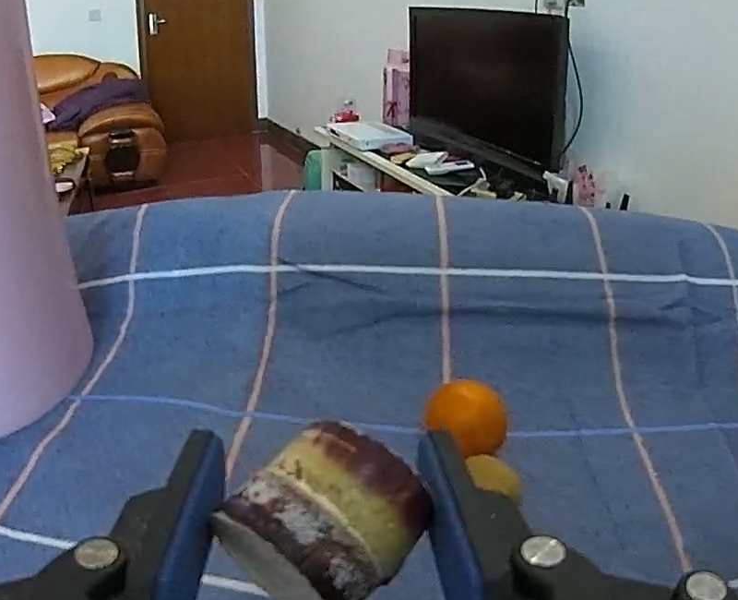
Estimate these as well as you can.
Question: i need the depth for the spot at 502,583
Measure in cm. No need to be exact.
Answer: I'd say 7 cm.

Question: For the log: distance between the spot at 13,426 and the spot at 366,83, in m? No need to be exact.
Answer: My estimate is 2.71 m.

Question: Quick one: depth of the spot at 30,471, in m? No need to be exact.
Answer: Looks like 0.20 m.

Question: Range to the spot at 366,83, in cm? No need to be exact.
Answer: 267 cm, roughly.

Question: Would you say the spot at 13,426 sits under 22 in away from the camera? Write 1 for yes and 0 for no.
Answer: 1

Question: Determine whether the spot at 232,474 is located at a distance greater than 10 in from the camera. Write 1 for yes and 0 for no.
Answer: 0

